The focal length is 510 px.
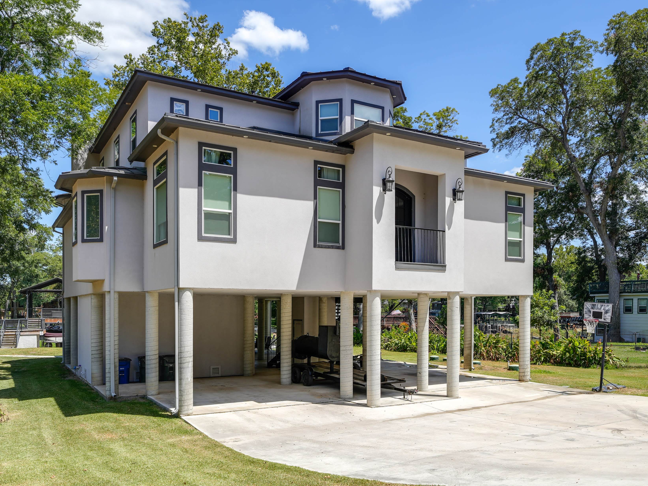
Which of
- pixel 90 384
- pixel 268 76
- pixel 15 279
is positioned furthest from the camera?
pixel 15 279

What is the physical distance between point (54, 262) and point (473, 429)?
65152 mm

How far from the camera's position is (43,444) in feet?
30.2

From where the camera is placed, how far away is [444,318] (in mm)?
45946

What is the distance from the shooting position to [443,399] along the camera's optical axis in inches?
545

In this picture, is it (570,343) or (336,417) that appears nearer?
(336,417)

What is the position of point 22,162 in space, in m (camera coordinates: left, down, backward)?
(12.58, -3.35, -21.72)

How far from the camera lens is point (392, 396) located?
1412 cm

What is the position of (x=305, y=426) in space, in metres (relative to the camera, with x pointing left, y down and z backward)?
(0.38, 3.83, -10.71)

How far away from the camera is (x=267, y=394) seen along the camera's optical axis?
14.4 metres

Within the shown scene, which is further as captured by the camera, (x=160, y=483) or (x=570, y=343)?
(x=570, y=343)

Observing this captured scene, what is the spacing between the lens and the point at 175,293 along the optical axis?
11.5 m

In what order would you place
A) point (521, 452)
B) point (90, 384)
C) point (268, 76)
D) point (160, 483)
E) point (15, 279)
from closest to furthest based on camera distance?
1. point (160, 483)
2. point (521, 452)
3. point (90, 384)
4. point (268, 76)
5. point (15, 279)

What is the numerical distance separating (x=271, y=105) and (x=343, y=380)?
9485 mm

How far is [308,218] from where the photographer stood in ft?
42.9

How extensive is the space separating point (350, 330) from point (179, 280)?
4.54m

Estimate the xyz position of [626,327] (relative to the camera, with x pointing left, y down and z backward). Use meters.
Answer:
(-25.53, 7.13, -42.63)

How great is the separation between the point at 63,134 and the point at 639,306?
4321 cm

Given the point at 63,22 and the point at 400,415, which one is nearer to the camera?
the point at 400,415

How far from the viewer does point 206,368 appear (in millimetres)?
17521

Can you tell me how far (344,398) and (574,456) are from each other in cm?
654

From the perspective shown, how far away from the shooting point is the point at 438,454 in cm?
853

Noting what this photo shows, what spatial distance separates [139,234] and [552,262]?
145 ft
